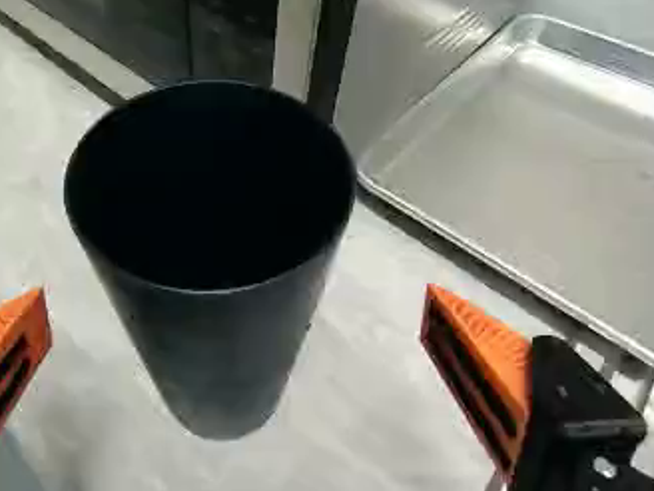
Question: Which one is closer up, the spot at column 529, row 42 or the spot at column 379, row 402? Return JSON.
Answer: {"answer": "spot at column 379, row 402"}

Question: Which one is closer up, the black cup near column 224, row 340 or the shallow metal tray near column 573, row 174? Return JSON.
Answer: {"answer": "black cup"}

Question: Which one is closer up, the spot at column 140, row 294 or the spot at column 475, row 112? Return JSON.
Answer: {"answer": "spot at column 140, row 294"}

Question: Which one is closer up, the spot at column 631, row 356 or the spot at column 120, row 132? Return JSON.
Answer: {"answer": "spot at column 120, row 132"}

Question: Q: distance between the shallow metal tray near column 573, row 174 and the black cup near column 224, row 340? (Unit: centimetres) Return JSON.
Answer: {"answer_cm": 36.0}

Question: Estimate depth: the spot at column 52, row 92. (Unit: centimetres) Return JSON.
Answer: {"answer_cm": 39.3}

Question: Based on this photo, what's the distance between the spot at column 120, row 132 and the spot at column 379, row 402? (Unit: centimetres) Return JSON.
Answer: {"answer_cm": 20.3}

